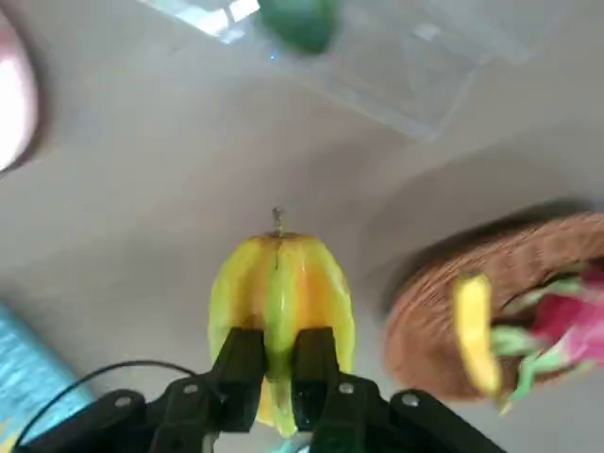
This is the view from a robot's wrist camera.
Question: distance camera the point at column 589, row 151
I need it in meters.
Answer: 0.39 m

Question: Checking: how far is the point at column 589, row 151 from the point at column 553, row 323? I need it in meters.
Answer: 0.19 m

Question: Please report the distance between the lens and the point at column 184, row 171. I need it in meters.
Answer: 0.38 m

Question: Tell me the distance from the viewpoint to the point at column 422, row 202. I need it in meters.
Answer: 0.41 m

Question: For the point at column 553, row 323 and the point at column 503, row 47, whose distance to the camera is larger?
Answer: The point at column 553, row 323

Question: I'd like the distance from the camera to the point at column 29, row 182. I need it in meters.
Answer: 0.38 m

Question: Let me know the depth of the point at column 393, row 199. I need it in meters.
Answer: 0.41 m

